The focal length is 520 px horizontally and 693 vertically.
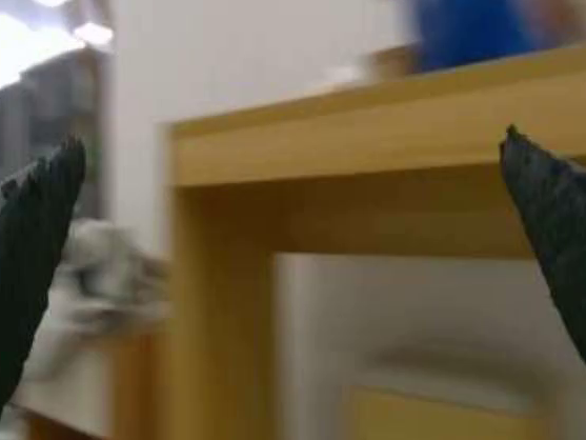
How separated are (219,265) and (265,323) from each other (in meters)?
0.206

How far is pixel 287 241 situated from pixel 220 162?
16.12 inches

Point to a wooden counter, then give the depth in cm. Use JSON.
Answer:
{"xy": [464, 116], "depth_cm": 67.1}

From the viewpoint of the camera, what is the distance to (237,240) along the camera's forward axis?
4.109 feet

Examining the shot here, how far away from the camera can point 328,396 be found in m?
1.367

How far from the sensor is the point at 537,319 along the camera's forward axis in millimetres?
1103

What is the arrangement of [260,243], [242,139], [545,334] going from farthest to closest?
[260,243] → [545,334] → [242,139]

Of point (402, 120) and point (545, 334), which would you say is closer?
point (402, 120)

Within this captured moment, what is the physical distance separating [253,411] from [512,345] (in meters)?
0.606

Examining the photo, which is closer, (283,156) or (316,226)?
(283,156)

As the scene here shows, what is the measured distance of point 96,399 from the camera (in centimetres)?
115.8

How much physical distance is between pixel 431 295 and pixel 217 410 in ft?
1.740

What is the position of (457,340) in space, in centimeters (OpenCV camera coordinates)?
(36.1, 19.8, 118.9)

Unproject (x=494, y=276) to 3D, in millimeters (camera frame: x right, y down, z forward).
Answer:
(430, 88, 1145)

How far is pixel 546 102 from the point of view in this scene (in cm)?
62.0

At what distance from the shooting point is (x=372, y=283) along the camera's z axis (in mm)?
1299

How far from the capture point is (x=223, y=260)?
1214 mm

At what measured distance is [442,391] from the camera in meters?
0.954
